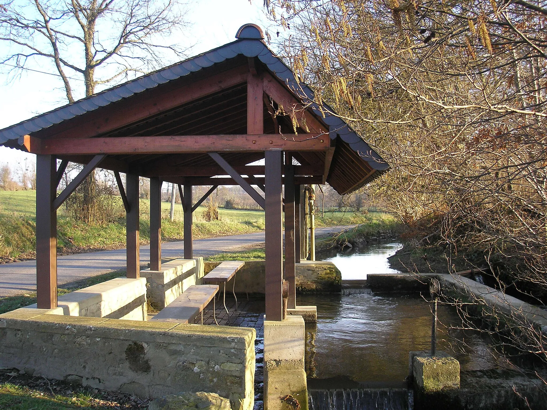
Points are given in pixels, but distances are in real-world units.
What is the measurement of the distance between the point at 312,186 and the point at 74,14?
444 inches

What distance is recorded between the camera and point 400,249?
1955cm

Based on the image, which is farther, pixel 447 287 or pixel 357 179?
pixel 447 287

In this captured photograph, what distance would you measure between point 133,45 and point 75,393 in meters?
16.1

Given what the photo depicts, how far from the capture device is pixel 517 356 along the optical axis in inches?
255

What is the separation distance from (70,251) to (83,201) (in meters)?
3.13

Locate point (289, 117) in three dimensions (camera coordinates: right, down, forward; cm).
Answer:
(21, -113, 553)

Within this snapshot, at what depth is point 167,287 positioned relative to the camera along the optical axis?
27.3 feet

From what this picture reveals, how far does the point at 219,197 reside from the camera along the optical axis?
48.3 meters

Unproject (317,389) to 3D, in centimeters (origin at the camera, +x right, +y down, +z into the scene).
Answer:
(54, 229, 532)

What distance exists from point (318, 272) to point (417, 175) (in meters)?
7.13

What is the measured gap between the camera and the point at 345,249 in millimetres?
21562

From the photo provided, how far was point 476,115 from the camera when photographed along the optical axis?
12.8 ft

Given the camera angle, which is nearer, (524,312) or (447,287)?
(524,312)

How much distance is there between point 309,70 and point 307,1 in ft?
8.89

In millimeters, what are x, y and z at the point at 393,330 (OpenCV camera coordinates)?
(2200, 2302, 7836)

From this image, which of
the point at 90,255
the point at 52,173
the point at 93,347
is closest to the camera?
the point at 93,347

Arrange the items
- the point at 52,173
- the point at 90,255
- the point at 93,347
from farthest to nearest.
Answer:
the point at 90,255 > the point at 52,173 > the point at 93,347

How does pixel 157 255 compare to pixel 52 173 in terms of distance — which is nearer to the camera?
pixel 52 173

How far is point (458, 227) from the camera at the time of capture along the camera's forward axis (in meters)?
10.6

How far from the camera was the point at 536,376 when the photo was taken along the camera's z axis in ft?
16.4

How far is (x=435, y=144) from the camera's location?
6.01 m

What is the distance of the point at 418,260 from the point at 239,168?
9.41 m
